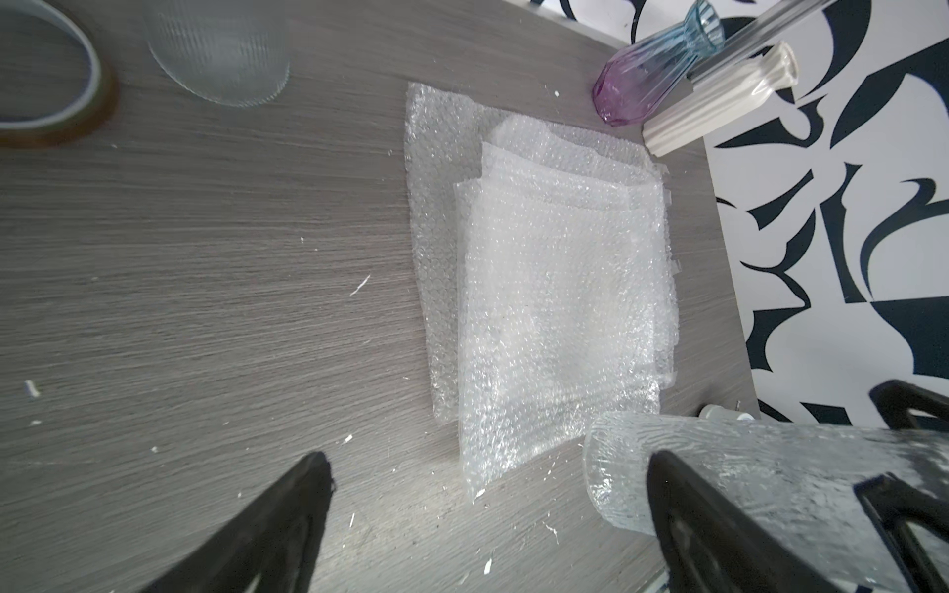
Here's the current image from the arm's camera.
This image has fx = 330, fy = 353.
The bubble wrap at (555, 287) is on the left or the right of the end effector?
right

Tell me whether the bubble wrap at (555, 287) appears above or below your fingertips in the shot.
above

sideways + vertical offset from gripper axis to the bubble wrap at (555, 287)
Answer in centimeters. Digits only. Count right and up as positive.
8.4, -9.0

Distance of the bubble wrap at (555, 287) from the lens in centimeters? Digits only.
38.9

